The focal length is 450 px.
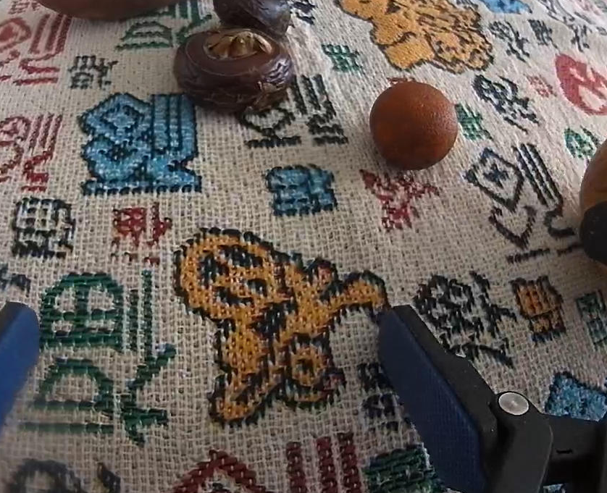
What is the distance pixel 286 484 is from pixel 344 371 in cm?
3.4

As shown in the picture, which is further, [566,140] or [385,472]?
[566,140]

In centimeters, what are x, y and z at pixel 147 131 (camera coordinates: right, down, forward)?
(-5.5, -4.1, 14.9)

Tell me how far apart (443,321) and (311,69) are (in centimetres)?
11.6

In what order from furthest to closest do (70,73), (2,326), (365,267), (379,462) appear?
(70,73) → (365,267) → (379,462) → (2,326)

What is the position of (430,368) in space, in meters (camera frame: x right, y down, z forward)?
(0.029, 0.027, 0.094)

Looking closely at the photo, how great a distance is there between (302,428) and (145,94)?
0.434 ft

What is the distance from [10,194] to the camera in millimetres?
124

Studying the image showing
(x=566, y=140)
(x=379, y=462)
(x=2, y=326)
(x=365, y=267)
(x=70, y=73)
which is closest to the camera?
(x=2, y=326)

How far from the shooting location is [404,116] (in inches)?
5.67

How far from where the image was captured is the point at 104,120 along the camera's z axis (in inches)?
5.84

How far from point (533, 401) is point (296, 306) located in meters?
0.083

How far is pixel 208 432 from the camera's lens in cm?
10.4

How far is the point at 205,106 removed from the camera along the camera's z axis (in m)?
0.153

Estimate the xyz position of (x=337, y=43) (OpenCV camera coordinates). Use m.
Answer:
(0.019, -0.094, 0.196)

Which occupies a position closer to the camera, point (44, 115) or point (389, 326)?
point (389, 326)

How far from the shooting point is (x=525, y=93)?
0.207 meters

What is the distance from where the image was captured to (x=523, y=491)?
5.8cm

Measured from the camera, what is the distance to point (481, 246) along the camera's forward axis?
0.149m

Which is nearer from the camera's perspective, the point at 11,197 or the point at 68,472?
the point at 68,472

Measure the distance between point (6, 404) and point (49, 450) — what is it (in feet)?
0.066

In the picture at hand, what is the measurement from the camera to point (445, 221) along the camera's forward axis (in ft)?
0.498

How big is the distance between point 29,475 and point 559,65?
323 mm
